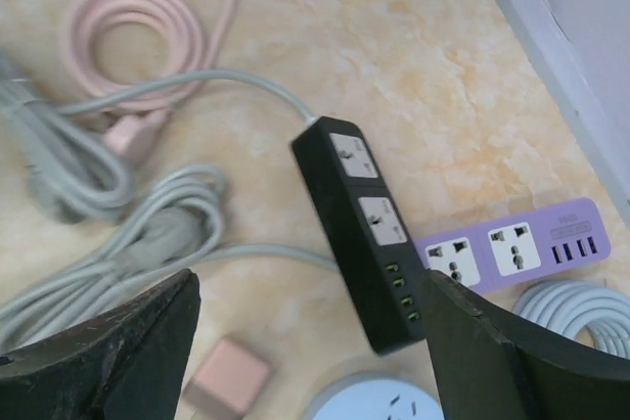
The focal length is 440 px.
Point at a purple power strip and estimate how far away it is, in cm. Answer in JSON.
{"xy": [497, 253], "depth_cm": 31.6}
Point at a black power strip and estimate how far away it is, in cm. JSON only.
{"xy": [358, 215], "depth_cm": 27.3}
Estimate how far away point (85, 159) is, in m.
0.277
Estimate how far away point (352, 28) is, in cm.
37.1
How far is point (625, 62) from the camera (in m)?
0.354
